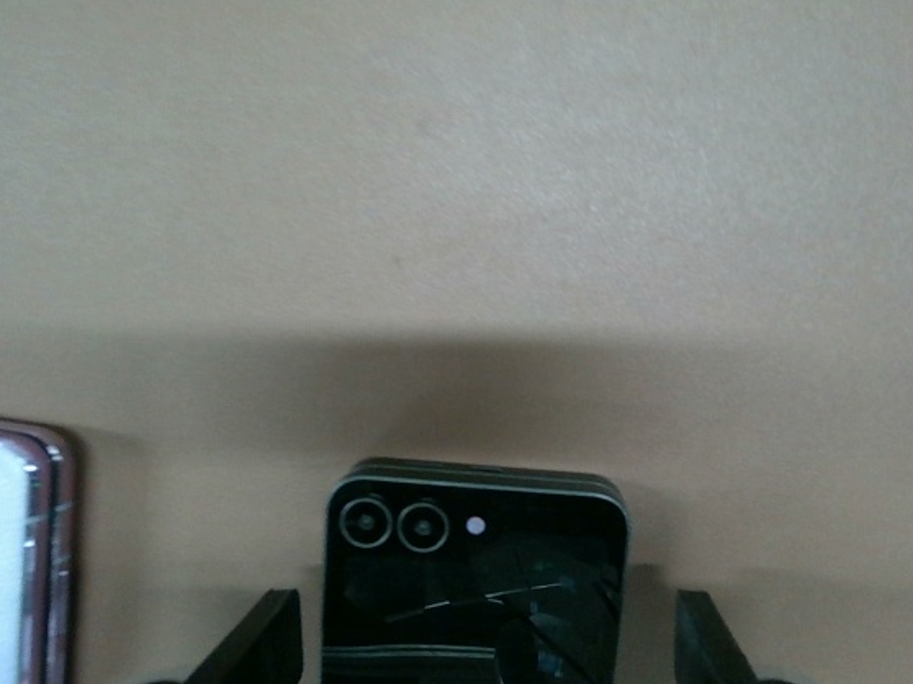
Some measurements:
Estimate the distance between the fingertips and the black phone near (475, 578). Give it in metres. approx 0.021 m
